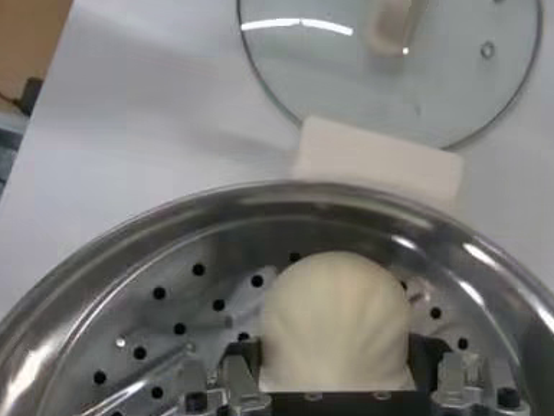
Compared with point 161,295, is point 154,148 closer to the camera?
Answer:
no
Tell me if point 3,19 is farther away than point 351,108.
Answer:
yes
depth from camera for point 465,400
Answer:
14.5 cm
Camera distance of point 393,7?
Answer:
37.7 cm
Looking at this photo, what's the depth of point 26,226?
Answer:
42.5 cm
Determine the distance from point 161,295 to point 154,148.
Answer:
20.6 cm
How far off is point 465,400 from point 3,19?
Answer:
141.4 cm
